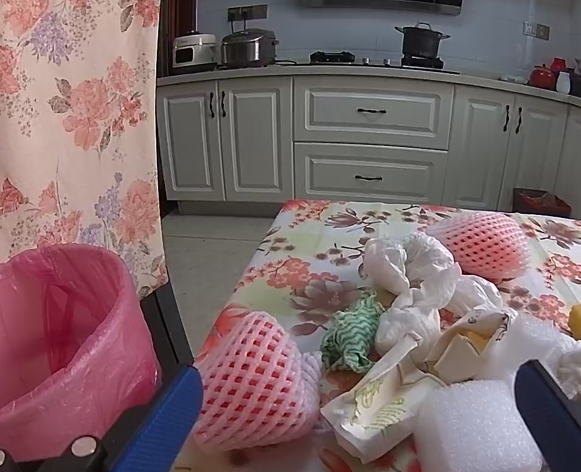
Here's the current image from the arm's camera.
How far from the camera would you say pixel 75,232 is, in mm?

I'd say 515 millimeters.

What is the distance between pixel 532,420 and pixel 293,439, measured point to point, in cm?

It's about 18.8 centimeters.

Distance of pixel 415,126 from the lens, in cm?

That's 162.4 centimeters.

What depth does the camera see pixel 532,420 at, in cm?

I'd estimate 8.2 centimeters.

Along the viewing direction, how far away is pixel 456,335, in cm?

About 24.5 centimeters from the camera.

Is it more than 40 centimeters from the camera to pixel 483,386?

No

